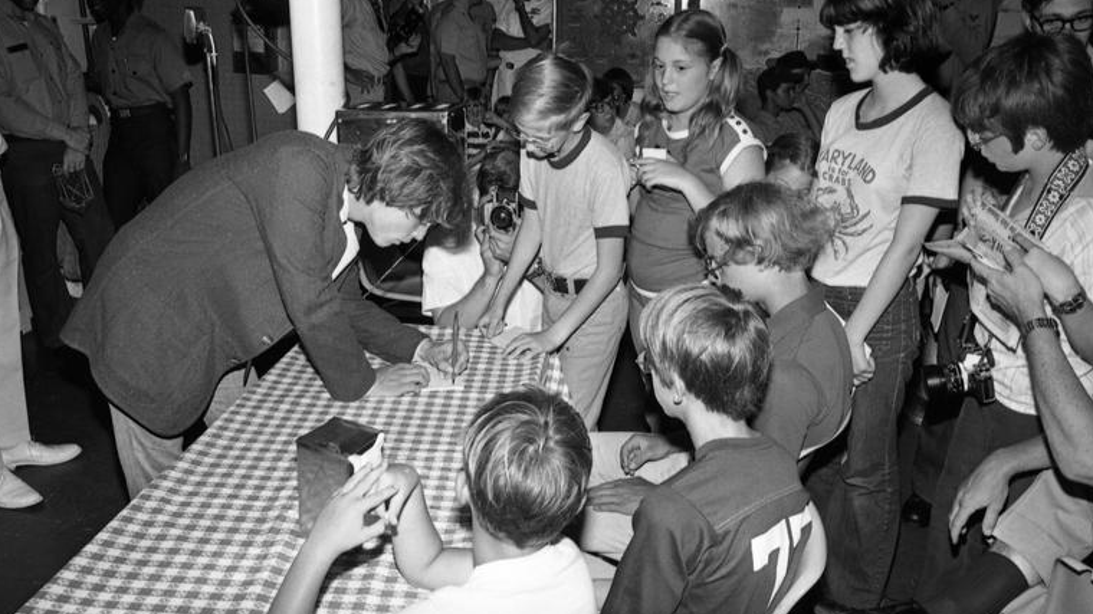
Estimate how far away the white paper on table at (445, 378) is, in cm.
233.2
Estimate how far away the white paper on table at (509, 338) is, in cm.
272.1
